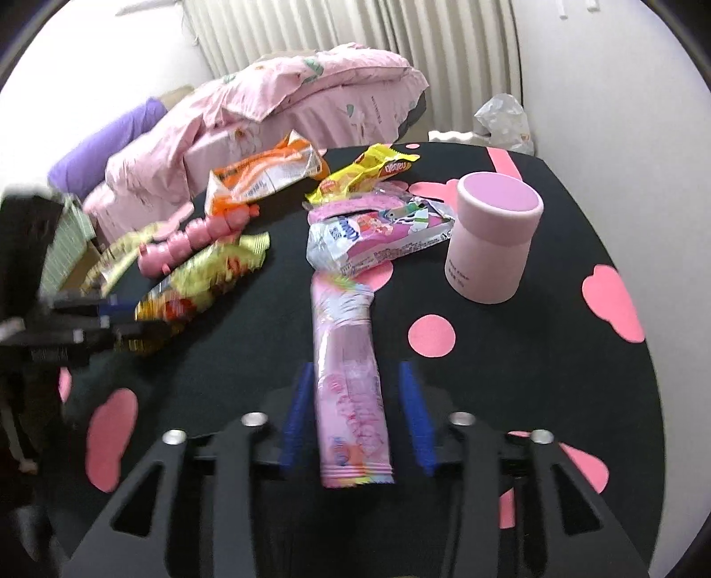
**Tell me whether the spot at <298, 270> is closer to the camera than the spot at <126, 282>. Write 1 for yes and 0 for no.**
1

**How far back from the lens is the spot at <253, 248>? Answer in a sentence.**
I'd say 8.4 inches.

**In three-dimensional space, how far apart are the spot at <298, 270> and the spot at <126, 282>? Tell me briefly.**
Looks like 9.6 inches.

